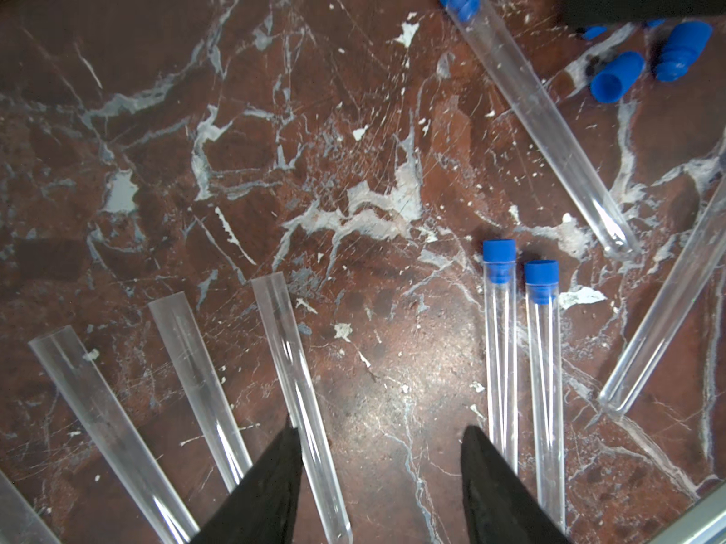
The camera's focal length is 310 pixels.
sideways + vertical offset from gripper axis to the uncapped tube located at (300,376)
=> left by 0.043 meters; down by 0.033 meters
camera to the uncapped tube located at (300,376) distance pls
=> 0.164 meters
